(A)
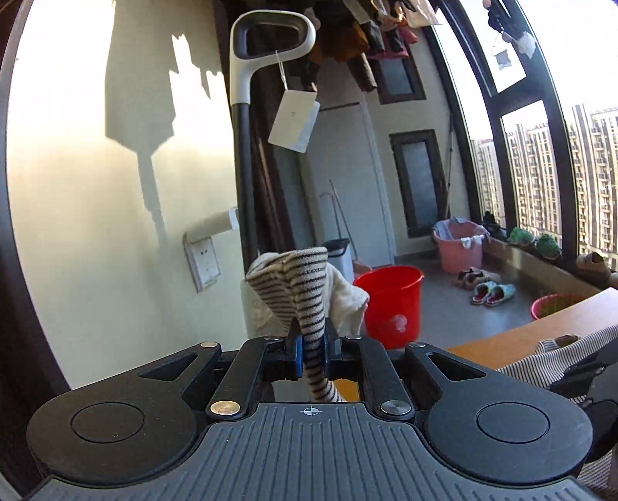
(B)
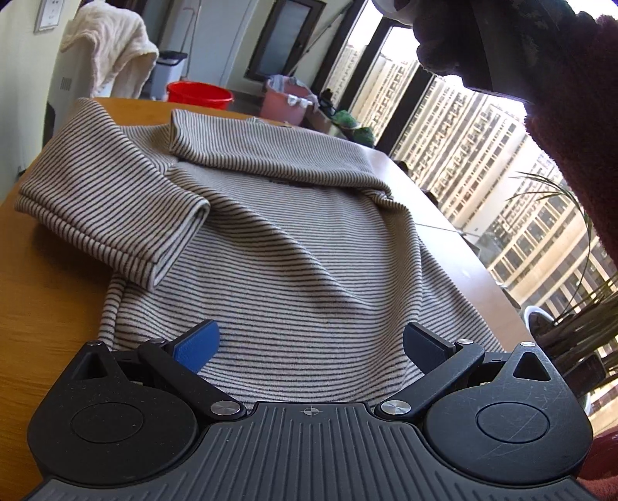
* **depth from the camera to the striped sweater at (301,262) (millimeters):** 201
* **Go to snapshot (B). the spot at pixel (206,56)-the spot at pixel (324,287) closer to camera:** spot at pixel (324,287)
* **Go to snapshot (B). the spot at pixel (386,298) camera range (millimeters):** 231
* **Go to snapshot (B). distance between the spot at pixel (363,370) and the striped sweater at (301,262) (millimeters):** 85
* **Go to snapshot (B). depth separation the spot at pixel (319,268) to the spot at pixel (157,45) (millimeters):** 1466
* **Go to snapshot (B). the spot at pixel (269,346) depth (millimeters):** 160
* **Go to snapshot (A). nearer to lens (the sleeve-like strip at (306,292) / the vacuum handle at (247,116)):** sleeve-like strip
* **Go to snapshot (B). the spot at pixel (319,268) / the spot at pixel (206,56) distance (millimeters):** 2569
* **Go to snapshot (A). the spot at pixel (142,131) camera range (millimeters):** 446
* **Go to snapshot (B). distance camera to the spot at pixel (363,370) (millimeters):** 170
